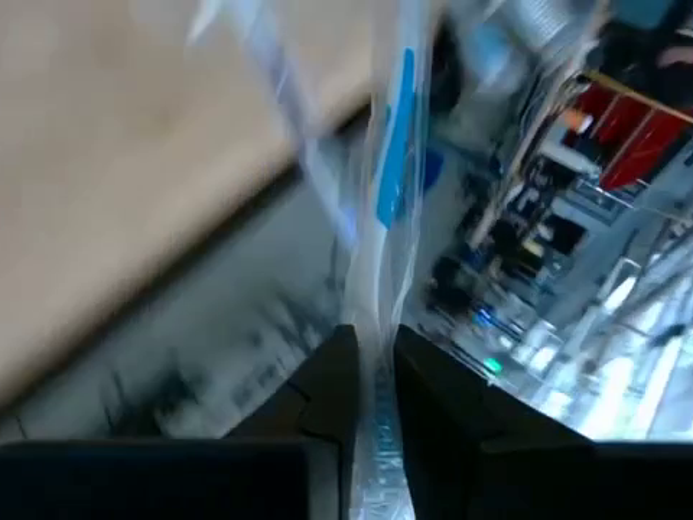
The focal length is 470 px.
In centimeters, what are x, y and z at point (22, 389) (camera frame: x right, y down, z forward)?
(-23.0, 9.1, 31.7)

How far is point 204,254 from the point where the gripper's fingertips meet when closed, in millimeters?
313

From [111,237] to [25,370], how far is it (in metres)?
0.114

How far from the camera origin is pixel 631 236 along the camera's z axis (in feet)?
10.655

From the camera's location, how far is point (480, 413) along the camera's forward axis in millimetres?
66

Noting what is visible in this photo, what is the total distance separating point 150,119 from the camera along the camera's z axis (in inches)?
11.22

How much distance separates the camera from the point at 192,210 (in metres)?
0.370

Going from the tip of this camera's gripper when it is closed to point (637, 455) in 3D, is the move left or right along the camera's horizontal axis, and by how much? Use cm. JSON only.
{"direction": "right", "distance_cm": 1.6}

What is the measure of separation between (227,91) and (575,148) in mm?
2954

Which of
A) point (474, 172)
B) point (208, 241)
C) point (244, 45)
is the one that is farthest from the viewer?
point (474, 172)

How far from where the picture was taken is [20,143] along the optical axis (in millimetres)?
227

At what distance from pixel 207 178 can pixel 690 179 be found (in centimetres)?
342.9

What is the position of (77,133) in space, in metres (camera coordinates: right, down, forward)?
(-0.148, -0.069, 0.249)

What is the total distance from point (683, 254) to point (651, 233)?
0.234 metres

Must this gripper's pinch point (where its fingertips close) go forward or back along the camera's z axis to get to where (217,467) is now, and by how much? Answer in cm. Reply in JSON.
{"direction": "back", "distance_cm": 7.5}

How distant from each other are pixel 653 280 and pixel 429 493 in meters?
3.815

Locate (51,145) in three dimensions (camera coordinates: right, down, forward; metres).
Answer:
(-0.157, -0.061, 0.241)

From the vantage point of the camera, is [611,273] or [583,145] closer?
[583,145]

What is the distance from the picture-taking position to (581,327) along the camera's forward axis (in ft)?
11.701

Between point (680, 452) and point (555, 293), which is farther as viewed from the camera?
point (555, 293)

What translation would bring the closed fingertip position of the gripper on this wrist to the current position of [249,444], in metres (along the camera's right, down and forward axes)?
(-0.012, -0.006, -0.075)

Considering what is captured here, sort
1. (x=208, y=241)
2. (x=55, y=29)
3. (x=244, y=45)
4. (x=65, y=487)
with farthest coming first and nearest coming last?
1. (x=208, y=241)
2. (x=244, y=45)
3. (x=55, y=29)
4. (x=65, y=487)

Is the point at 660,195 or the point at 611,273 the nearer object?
the point at 660,195

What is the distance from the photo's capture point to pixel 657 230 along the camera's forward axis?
317.2 cm

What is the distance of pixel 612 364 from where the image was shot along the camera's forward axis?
3.502m

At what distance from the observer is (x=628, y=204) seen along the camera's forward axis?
3.165m

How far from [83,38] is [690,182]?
3547mm
